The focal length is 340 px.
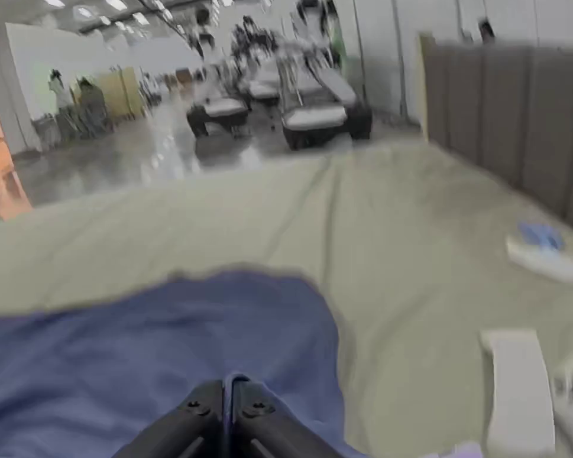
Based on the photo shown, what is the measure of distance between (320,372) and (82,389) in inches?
10.99

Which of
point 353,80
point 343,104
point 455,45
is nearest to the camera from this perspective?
point 455,45

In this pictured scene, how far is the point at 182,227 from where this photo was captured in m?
0.721

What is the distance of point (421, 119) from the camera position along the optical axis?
1105 mm

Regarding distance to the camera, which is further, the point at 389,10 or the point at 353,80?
the point at 353,80

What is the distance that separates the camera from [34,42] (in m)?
5.256

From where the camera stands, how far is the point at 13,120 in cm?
531.1

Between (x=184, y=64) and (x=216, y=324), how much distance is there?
7.691 meters

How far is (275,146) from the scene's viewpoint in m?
3.152

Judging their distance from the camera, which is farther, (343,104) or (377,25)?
(377,25)

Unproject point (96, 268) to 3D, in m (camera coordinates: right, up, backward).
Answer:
(-0.376, -0.077, -0.591)

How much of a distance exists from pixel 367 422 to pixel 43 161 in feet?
23.109

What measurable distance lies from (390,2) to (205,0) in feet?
18.136

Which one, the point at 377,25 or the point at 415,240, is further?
the point at 377,25

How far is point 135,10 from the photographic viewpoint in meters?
6.043

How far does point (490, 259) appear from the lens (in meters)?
0.491

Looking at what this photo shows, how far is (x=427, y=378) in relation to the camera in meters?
0.323

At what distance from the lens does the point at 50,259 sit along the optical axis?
0.646 m

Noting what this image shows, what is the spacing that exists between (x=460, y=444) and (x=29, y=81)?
8197 millimetres

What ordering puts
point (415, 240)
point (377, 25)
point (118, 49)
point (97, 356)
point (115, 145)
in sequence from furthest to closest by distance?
1. point (118, 49)
2. point (115, 145)
3. point (377, 25)
4. point (415, 240)
5. point (97, 356)

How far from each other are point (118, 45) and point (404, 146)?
764.9 centimetres

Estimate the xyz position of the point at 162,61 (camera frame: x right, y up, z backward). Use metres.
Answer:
(-2.640, 3.823, -6.633)

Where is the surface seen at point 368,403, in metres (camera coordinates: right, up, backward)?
(0.089, -0.173, -0.306)
